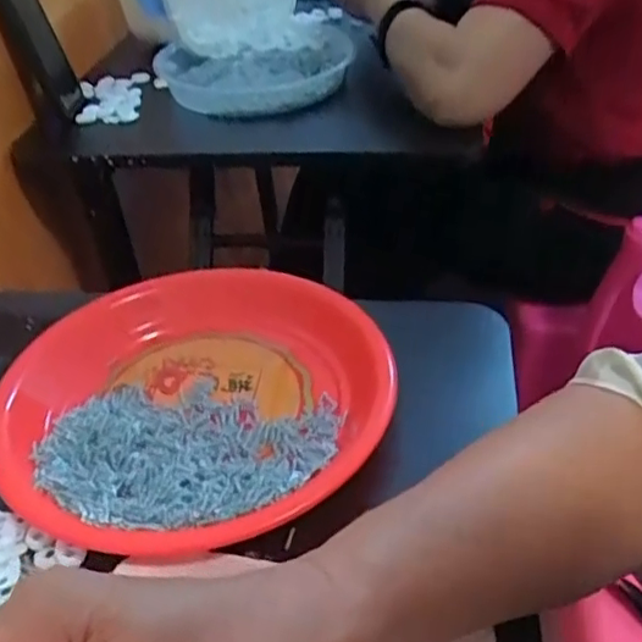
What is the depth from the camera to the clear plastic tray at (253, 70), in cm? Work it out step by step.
Edges: (155, 75), (352, 40)
True size across the view ≈ 23.7 cm
Apparent size = √((352 − 155)² + (75 − 40)²) = 200 px
Focal length ≈ 700 px
Distance from the camera = focal length × true size ÷ apparent size = 700 × 23.7 ÷ 200 = 83.0 cm
